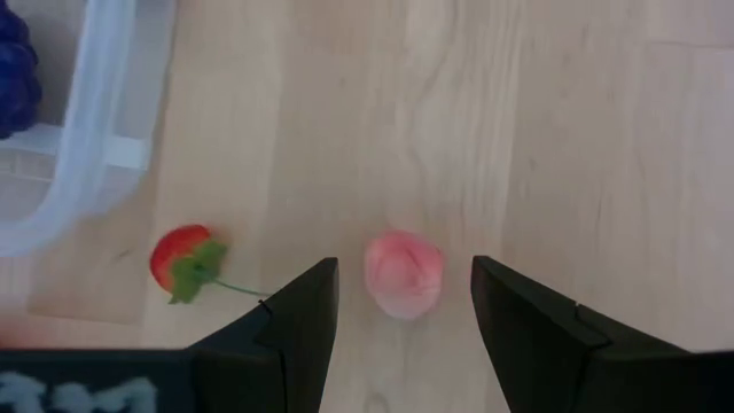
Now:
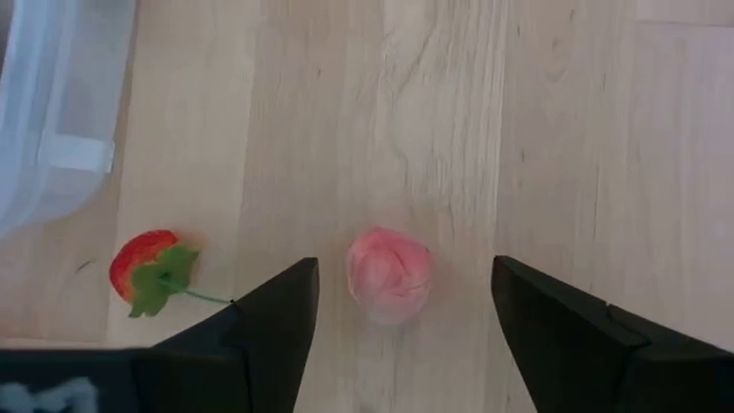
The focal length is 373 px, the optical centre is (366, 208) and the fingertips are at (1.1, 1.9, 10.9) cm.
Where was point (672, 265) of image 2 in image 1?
[667, 266]
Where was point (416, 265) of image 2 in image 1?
[429, 266]
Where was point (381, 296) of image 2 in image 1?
[396, 294]
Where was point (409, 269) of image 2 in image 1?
[423, 269]
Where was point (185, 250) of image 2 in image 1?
[217, 244]
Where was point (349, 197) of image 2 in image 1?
[368, 199]
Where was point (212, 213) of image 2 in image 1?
[241, 210]
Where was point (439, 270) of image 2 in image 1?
[450, 269]
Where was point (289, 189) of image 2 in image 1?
[312, 190]
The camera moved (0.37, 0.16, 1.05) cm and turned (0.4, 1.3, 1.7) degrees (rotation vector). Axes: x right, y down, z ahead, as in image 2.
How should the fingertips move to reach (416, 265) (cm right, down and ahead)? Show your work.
Same point in image 1: (429, 266)
Lens distortion: small
Corrected for the turn = (429, 266) rotated by (-0.4, -1.3, -1.7) degrees = (422, 267)
Parallax in x = 422 − 416 = 6 px, too small to triangulate
Estimated depth ≈ 11.4 cm
Right of the camera = (x − centre x) × depth / focal length = (416 − 366) × 11.4 / 373 = 1.5 cm
Down from the camera = (y − centre y) × depth / focal length = (265 − 208) × 11.4 / 373 = 1.7 cm
Offset = (right, down, depth) − fingertips = (1.5, 1.7, 11.4) − (1.1, 1.9, 10.9) = (0.4, -0.2, 0.5) cm
Would the fingertips close on that exact spot? yes
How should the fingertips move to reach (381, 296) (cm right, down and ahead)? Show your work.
Same point in image 1: (396, 294)
Lens distortion: small
Corrected for the turn = (396, 294) rotated by (-0.4, -1.3, -1.7) degrees = (390, 296)
Parallax in x = 390 − 381 = 9 px, too small to triangulate
Estimated depth ≈ 11.4 cm
Right of the camera = (x − centre x) × depth / focal length = (381 − 366) × 11.4 / 373 = 0.5 cm
Down from the camera = (y − centre y) × depth / focal length = (296 − 208) × 11.4 / 373 = 2.7 cm
Offset = (right, down, depth) − fingertips = (0.5, 2.7, 11.4) − (1.1, 1.9, 10.9) = (-0.6, 0.8, 0.5) cm
Would the fingertips close on that exact spot? yes
